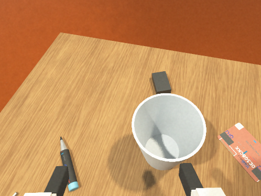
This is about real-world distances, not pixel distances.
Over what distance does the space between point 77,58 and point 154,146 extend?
0.927 ft

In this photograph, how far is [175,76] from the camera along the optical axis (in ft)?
1.376

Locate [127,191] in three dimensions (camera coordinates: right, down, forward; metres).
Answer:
(-0.005, 0.147, 0.307)

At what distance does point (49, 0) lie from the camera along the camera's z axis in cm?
197.1

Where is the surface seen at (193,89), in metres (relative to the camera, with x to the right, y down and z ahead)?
(0.132, -0.017, 0.399)

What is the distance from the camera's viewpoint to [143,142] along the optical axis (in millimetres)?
322

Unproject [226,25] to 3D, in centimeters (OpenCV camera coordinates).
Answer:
(81.0, -61.2, 158.6)

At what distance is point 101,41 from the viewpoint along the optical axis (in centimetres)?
49.5

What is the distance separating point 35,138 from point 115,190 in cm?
18.1

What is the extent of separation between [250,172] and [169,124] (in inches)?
5.75

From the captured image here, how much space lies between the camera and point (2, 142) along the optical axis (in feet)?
1.197

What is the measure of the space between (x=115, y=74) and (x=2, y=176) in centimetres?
28.3

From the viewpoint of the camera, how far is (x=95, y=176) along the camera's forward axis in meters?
0.322

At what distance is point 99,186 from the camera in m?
0.314

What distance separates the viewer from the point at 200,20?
1643 mm

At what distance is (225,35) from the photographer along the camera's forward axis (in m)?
1.524
